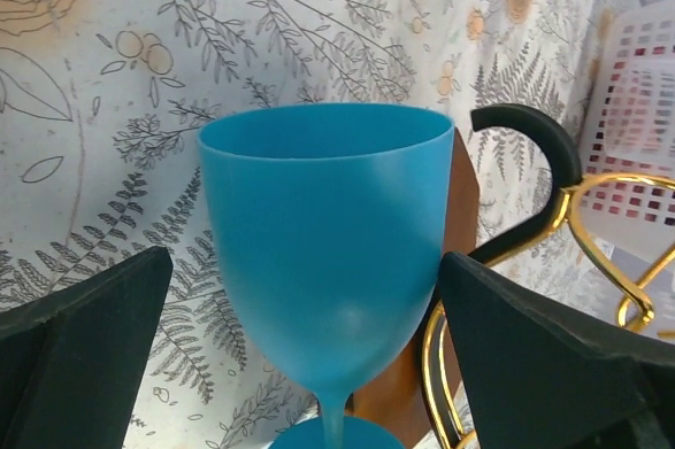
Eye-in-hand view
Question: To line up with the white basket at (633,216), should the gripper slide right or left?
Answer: right

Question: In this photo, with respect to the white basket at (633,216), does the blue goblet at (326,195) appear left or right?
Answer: left

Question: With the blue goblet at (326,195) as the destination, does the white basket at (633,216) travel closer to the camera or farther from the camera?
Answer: closer

